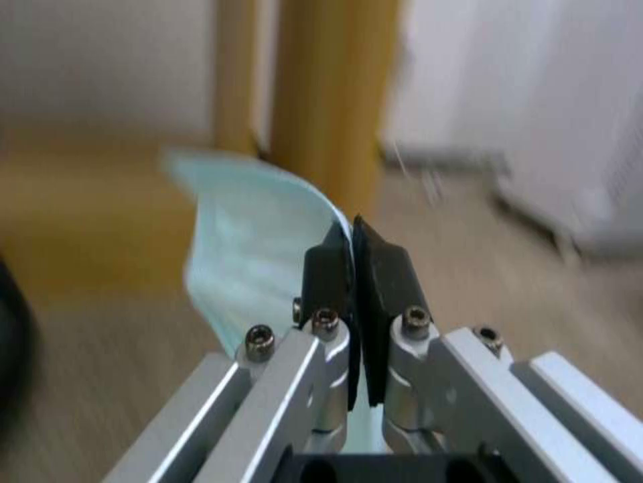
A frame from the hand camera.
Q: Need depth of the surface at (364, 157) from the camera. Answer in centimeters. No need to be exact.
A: 39 cm.
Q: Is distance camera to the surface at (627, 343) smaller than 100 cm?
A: Yes.
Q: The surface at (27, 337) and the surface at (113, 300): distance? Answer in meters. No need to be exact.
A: 0.10 m.
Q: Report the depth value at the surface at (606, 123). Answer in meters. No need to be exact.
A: 0.81 m.
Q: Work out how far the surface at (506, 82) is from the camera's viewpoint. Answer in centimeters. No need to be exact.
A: 144 cm.
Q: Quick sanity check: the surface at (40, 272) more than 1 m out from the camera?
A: No.
